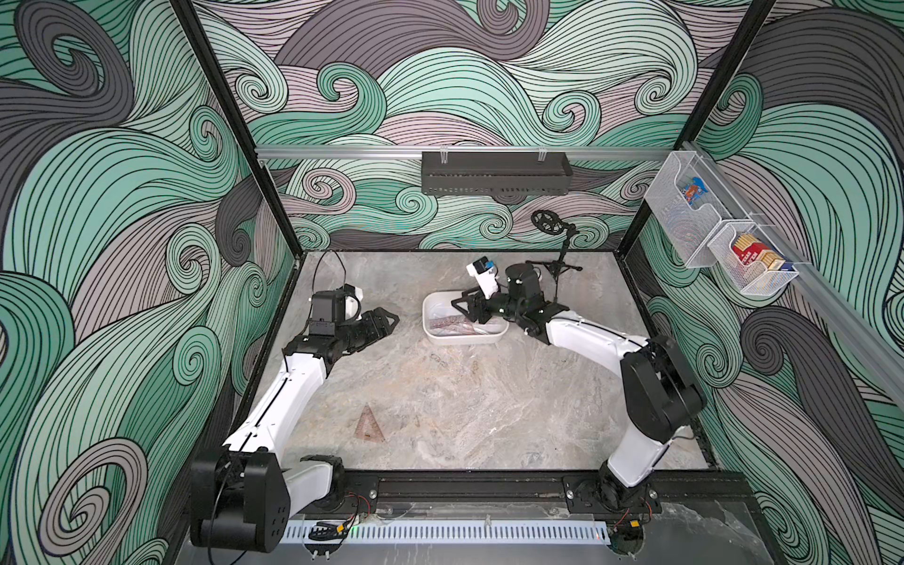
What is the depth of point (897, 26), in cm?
52.1
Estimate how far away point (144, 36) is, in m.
0.646
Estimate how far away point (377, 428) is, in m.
0.844
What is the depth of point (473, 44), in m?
0.785
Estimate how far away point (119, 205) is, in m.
0.591
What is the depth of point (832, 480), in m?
0.602
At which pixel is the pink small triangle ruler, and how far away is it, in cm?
(368, 427), 84.6 cm
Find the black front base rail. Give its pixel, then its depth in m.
(690, 488), 0.766 m
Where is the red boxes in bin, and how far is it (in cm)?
(747, 248), 67.7 cm
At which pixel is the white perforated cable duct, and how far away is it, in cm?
(571, 528), 71.1 cm
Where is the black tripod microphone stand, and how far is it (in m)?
(551, 222), 0.984 m
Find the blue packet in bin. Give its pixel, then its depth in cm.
(692, 193), 85.7 cm
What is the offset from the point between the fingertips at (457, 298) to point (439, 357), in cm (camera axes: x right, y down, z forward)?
-4.8, 17.2, 9.6
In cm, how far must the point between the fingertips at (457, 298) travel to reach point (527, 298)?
21.8
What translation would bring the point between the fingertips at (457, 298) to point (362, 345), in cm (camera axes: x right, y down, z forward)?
-21.4, 9.6, -11.9
